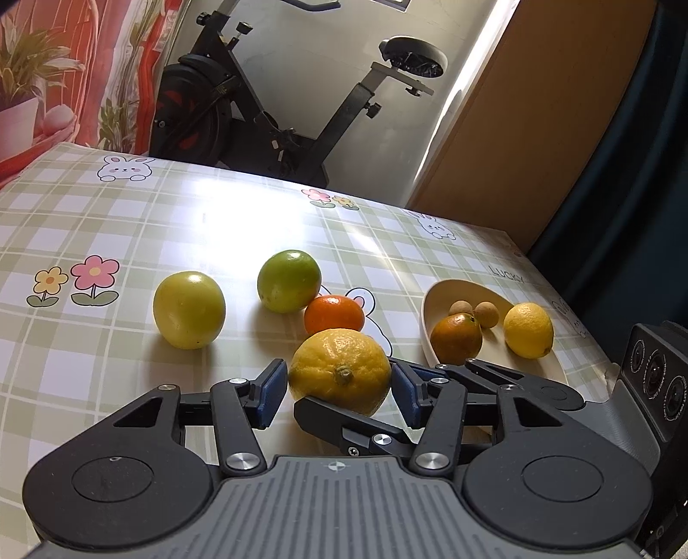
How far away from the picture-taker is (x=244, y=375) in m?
0.192

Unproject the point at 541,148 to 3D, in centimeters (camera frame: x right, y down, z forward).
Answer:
(44.3, -30.7, 54.8)

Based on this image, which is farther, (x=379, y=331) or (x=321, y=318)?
(x=379, y=331)

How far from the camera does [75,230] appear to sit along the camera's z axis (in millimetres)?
211

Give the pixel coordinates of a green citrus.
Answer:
[289,282]

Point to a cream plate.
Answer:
[430,301]

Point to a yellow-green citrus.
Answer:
[189,316]

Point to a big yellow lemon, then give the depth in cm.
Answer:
(340, 370), 13.9 cm

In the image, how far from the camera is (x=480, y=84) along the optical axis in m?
0.508

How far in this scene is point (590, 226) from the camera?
1.810 ft

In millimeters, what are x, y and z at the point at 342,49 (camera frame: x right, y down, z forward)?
(20, -923, 985)

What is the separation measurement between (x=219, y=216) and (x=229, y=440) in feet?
0.914

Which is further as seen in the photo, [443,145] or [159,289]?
[443,145]

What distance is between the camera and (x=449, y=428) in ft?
0.238

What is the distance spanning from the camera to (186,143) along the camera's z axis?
3.265ft

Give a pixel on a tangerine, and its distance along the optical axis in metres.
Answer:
(334, 314), 0.219 metres

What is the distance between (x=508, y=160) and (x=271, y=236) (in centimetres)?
56.0

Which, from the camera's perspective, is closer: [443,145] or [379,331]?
[379,331]

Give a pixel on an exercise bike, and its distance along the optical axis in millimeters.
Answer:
(241, 108), 911 millimeters

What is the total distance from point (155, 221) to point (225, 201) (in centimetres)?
8.9

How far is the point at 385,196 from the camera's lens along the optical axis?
1.385m

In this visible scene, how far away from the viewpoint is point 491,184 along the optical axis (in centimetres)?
62.7

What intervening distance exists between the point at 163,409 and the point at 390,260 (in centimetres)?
31.6
